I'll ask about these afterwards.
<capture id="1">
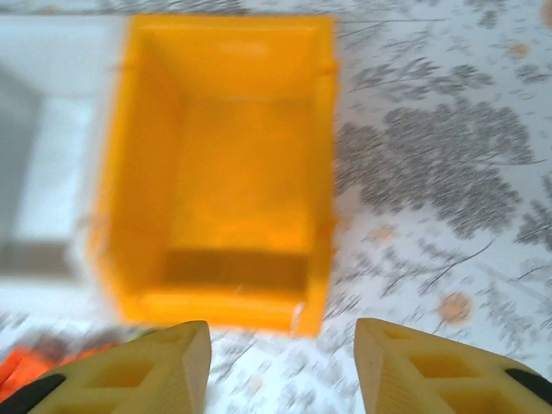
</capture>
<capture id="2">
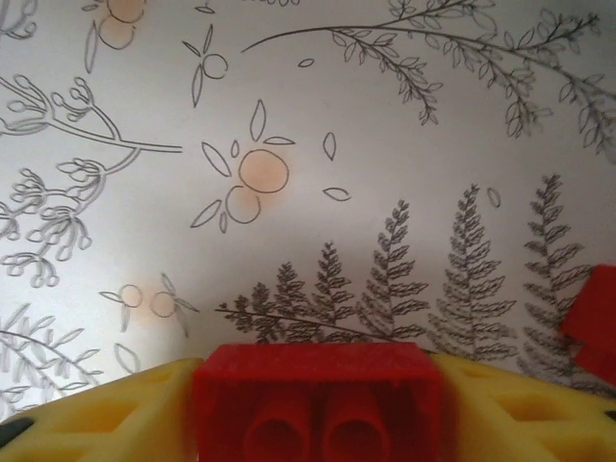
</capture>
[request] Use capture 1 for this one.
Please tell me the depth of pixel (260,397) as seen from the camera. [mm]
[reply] 220 millimetres
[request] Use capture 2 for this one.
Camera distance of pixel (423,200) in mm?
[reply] 94 millimetres
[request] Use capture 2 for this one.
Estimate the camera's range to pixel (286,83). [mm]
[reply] 96 millimetres
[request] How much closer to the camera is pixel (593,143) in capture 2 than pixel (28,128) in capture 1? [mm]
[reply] 173 millimetres
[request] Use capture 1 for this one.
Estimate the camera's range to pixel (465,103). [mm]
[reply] 254 millimetres
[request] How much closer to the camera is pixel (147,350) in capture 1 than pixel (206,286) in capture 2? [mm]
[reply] 25 millimetres
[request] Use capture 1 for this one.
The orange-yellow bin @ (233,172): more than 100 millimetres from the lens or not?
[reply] Yes
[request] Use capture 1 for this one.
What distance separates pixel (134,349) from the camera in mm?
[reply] 73 millimetres
